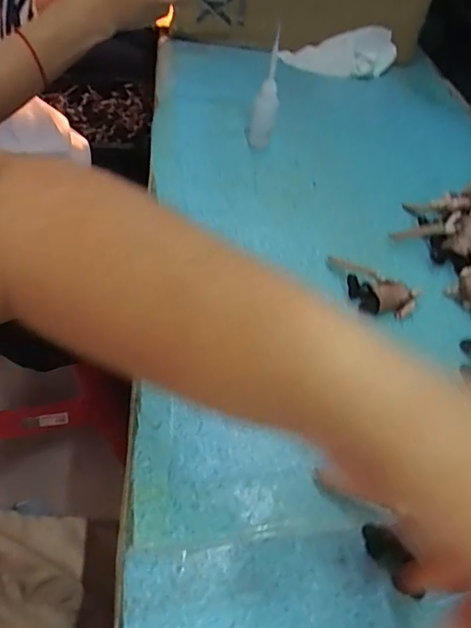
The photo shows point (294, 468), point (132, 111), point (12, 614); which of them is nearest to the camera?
point (294, 468)

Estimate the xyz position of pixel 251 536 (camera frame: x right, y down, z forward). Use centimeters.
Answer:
(0.9, 11.8, 26.0)

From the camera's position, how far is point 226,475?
0.282 m

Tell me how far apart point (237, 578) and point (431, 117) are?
2.034 ft

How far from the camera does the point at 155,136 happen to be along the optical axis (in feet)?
1.778

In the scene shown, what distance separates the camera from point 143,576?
0.242 meters

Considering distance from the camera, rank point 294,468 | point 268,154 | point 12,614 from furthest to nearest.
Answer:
point 268,154
point 12,614
point 294,468

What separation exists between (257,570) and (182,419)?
0.312 feet

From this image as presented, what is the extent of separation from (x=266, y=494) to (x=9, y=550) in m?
0.231

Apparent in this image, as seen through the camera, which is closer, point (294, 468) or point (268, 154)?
point (294, 468)

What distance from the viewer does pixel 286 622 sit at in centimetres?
23.5

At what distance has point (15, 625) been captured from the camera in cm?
34.5

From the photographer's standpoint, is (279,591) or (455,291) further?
(455,291)

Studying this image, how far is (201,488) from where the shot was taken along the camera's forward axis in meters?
0.277

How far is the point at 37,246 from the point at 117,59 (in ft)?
3.064

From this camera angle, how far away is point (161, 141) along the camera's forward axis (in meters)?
0.535

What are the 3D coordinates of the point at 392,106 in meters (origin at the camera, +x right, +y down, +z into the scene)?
(0.208, -0.274, 0.645)

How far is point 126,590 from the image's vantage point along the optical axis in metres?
0.237

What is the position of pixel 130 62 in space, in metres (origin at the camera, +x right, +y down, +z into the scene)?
(-0.222, -0.532, 1.035)

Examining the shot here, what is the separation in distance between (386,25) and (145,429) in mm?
701

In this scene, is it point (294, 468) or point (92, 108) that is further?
point (92, 108)

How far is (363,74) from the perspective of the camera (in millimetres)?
698
